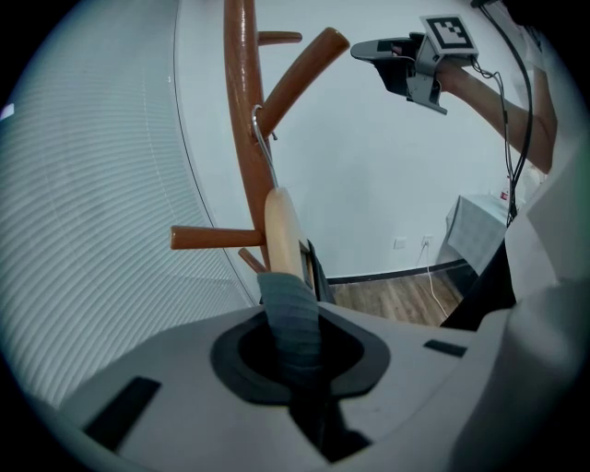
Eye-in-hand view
What distance is there between point <365, 182> and point <179, 254>? Answer in inches. No need to be exact. Just the number. 35
Say how far point <232, 304> is from point <171, 268>. Answer in inches. No need to be exact. Just the number. 16
Not the pixel distance, the real one: how far is point <393, 205> from point <298, 186>? Answer in inches. No need to be exact. Just the number. 21
